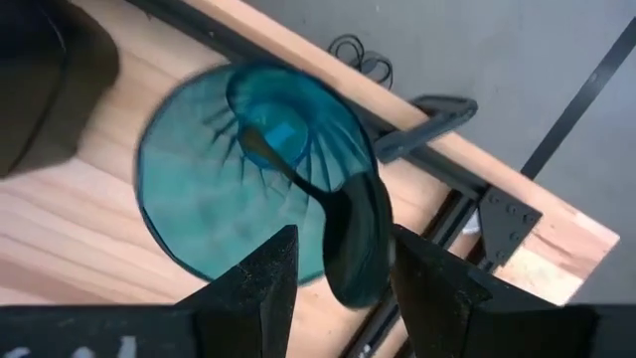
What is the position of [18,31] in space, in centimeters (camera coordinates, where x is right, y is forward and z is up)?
(-15.2, 16.3, 7.7)

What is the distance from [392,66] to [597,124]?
2.703ft

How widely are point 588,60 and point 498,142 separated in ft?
1.371

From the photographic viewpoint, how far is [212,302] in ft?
0.188

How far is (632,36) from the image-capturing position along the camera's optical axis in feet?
3.669

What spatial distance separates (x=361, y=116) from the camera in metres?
0.255

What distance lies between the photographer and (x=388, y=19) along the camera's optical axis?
3.438ft

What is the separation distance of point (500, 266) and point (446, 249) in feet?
0.222

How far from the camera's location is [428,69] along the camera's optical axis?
109.3 centimetres

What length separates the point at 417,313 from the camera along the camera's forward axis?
3.28 inches

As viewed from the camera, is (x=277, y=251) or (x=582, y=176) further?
(x=582, y=176)

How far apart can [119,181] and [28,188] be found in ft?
0.253

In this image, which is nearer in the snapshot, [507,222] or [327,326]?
[507,222]

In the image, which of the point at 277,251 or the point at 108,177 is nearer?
the point at 277,251

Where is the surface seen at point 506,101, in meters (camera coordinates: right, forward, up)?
(0.683, 1.141, 0.286)

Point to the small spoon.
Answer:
(297, 179)

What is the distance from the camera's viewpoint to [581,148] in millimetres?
1206

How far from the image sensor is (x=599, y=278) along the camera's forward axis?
135.2 centimetres
